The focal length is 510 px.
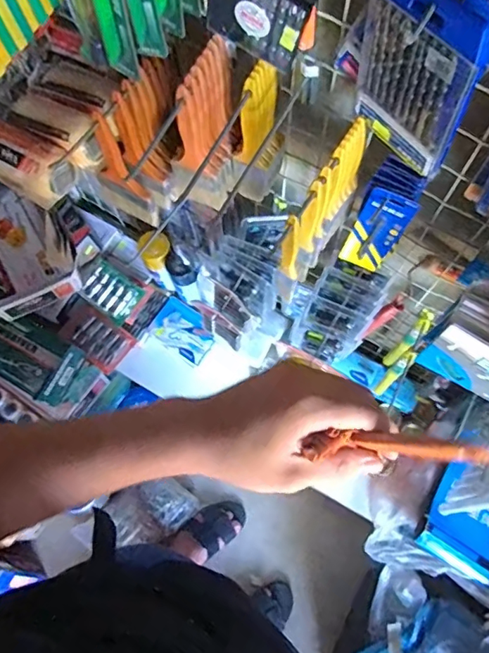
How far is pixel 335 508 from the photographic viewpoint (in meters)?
1.37

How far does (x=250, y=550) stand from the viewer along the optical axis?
1349mm

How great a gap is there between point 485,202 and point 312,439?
1.021 feet

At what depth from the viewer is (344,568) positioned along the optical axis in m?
1.33

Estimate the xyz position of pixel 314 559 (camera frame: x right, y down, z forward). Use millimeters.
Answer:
(184, 610, 1350)

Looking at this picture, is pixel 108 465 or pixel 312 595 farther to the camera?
pixel 312 595

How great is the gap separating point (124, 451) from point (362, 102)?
1.163ft

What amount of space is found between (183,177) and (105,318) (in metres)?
0.54

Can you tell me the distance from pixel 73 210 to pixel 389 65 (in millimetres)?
860

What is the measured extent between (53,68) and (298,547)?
3.993 feet

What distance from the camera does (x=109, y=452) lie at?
351mm

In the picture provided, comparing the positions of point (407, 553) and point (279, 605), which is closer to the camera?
point (407, 553)

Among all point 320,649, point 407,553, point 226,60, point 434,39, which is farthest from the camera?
point 320,649

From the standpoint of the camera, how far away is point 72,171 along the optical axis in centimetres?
61.1

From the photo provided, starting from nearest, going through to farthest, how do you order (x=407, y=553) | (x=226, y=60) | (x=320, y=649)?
(x=226, y=60) < (x=407, y=553) < (x=320, y=649)

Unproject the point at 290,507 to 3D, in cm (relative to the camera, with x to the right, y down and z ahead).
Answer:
(12.4, 48.6, 138.5)

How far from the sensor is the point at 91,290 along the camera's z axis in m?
1.12

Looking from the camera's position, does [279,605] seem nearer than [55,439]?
No

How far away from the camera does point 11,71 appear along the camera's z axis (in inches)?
24.35

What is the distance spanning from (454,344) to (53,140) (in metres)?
0.50

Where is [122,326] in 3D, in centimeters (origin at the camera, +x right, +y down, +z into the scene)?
(-26.7, -0.1, 113.4)

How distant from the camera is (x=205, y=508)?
4.628 feet

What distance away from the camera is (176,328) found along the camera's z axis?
1.15 metres
